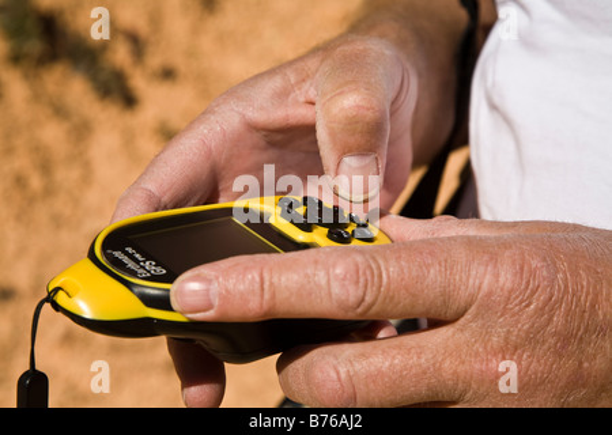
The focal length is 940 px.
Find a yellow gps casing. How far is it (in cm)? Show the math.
Position in the image: (187, 245)
Endpoints: (51, 291), (388, 242)
Span in pixels = sqrt((388 - 51)**2 + (291 - 242)**2) = 341 px
Physical span ~ 11.9 cm
Depth = focal length * physical span / span in pixels = 940 * 11.9 / 341 = 32.8 cm
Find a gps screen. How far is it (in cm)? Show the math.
Position in the image: (200, 244)
Endpoints: (133, 242), (278, 249)
Span in pixels = sqrt((278 - 133)**2 + (249 - 242)**2) = 145 px
Physical span ~ 5.3 cm
Depth = focal length * physical span / span in pixels = 940 * 5.3 / 145 = 34.4 cm
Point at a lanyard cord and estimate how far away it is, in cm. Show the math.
Position in the image: (36, 324)
Endpoints: (30, 369), (53, 288)
Span in pixels = sqrt((53 - 30)**2 + (369 - 288)**2) = 84 px
Physical span ~ 2.9 cm
Depth = focal length * physical span / span in pixels = 940 * 2.9 / 84 = 32.5 cm
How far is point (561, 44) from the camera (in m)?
0.396
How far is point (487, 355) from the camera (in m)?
0.311
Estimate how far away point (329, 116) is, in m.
0.367
